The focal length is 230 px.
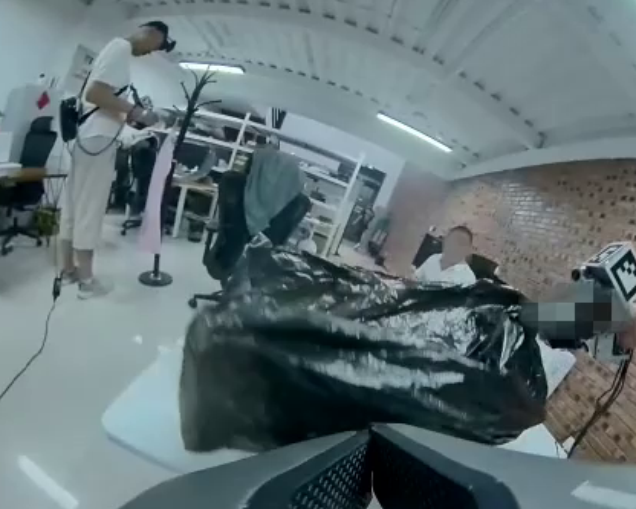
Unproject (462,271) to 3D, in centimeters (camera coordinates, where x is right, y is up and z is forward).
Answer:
(95.2, -8.1, 134.2)

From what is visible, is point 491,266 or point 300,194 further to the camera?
point 491,266

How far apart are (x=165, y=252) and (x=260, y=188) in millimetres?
1959

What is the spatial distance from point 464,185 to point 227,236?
364.2cm

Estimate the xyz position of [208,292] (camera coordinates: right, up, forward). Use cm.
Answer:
(-96.6, -30.5, 196.5)

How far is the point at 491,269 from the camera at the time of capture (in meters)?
1.507

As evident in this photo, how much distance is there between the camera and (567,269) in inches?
44.72

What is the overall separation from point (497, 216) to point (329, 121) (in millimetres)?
3149

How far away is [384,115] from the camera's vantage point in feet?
9.459

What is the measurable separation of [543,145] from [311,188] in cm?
327.3

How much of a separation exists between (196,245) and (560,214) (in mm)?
4022

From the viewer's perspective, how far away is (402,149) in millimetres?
3876

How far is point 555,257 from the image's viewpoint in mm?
1285

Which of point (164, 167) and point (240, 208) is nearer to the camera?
point (240, 208)

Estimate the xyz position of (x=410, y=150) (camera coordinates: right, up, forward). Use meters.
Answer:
(1.565, 1.915, 3.848)

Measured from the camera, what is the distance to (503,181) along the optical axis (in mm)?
2330

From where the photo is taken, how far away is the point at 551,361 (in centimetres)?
79.2

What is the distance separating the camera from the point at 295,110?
4002 mm

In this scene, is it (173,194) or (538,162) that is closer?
(538,162)

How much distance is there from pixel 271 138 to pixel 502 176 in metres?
3.462

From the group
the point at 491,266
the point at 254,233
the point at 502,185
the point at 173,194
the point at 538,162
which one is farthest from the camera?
the point at 173,194

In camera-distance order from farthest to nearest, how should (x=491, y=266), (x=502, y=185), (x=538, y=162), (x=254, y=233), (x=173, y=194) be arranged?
(x=173, y=194) → (x=502, y=185) → (x=538, y=162) → (x=491, y=266) → (x=254, y=233)

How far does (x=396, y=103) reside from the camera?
3.140 m
